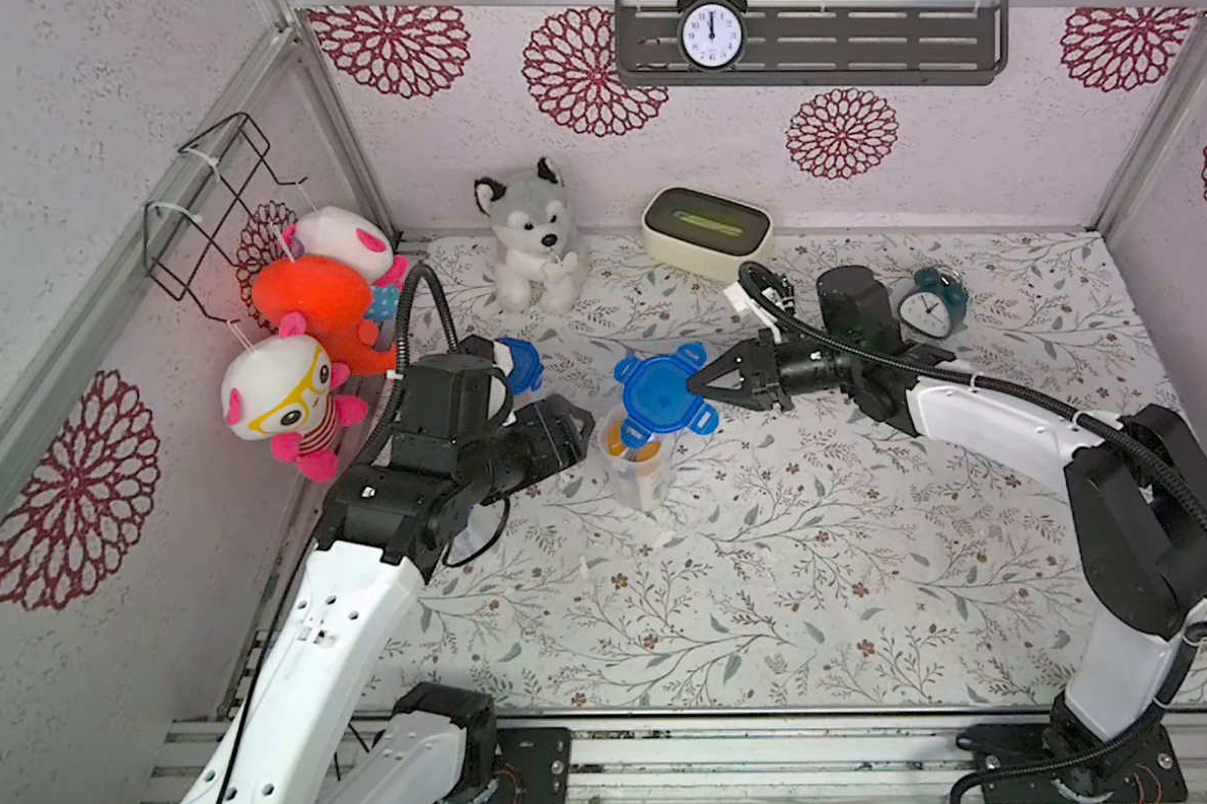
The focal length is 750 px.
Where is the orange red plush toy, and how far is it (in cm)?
(327, 293), 90.7 cm
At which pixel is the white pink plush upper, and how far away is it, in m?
(322, 230), 0.957 m
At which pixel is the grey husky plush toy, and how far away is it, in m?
(535, 221), 1.007 m
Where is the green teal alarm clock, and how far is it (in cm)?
(932, 306), 107.5 cm
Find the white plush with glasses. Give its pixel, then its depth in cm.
(282, 387), 81.2 cm
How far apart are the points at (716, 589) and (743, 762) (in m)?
0.175
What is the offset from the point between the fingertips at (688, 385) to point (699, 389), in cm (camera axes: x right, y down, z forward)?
1.2, 0.3, -1.2
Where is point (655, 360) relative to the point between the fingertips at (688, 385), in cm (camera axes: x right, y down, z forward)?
-3.5, -2.6, 0.9
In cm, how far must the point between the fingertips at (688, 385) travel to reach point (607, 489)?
22.9
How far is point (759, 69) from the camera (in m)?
0.956
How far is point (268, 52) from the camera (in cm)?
93.0
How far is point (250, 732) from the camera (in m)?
0.421
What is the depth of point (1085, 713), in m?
0.647
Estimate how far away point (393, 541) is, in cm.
49.4
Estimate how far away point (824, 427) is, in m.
1.012
